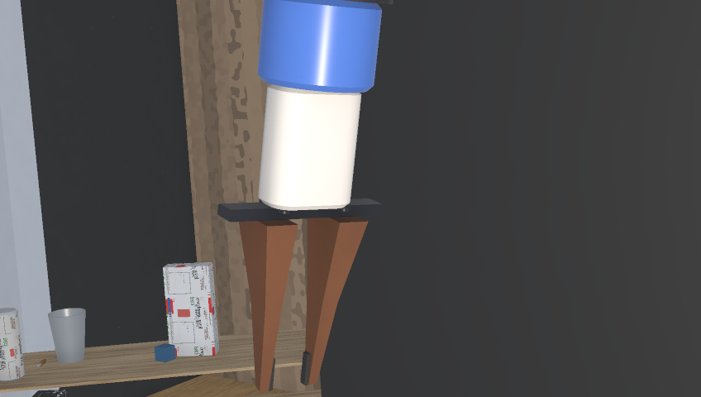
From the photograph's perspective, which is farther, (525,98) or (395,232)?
(395,232)

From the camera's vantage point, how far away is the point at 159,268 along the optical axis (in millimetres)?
3952

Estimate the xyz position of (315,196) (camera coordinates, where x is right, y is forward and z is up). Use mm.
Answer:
(-17, 482, 1)

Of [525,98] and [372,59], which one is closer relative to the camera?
[372,59]

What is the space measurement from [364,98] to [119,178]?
3.291 meters

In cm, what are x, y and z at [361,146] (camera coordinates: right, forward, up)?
(0.7, 61.3, 3.2)

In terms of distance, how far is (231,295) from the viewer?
4.010 metres

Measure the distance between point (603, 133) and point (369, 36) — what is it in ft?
0.497

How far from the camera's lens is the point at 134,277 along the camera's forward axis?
12.636ft

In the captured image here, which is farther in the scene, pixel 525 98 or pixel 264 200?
pixel 525 98

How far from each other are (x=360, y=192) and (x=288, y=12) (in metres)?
0.187

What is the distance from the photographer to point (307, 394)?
7.015ft

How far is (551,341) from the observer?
1.859 feet

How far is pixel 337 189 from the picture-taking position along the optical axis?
48.8 cm

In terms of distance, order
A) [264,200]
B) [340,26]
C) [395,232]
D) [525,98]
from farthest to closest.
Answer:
[395,232]
[525,98]
[264,200]
[340,26]

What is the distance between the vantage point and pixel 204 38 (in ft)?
12.784

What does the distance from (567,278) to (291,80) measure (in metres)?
0.205

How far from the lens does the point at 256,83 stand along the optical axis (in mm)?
3760

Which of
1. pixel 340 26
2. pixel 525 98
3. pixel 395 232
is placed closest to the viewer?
pixel 340 26

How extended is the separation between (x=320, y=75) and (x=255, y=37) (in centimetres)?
334.0

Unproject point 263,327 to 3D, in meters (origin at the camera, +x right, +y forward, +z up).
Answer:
(-0.044, 0.494, -0.065)

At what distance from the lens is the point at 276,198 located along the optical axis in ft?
1.563

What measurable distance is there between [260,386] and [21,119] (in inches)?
112.98
